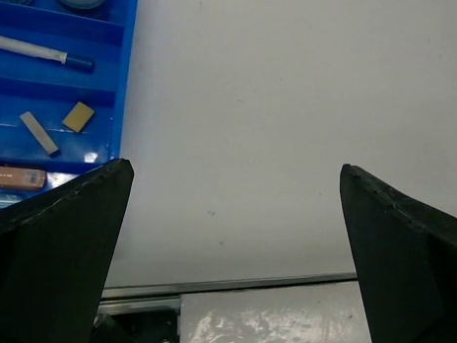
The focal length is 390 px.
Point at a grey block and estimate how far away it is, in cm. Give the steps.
Location: (37, 132)
Opposite edges: (24, 114), (54, 152)
Size in pixels = √((54 − 24)² + (152 − 114)²) = 48 px
Real size ≈ 5.4 cm
Distance from the camera = focal length × real size / size in pixels = 390 × 5.4 / 48 = 43.9 cm
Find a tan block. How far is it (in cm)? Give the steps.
Location: (79, 116)
Opposite edges: (70, 128), (87, 105)
Size in pixels = √((87 − 70)² + (128 − 105)²) = 29 px
Real size ≈ 3.3 cm
Distance from the camera = focal length × real size / size in pixels = 390 × 3.3 / 29 = 44.4 cm
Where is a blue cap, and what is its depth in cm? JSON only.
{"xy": [80, 63], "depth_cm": 46.5}
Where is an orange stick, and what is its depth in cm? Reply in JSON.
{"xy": [3, 175], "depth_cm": 40.9}
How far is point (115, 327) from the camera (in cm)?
41.6
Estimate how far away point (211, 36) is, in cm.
55.6
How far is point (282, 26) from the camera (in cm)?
60.4
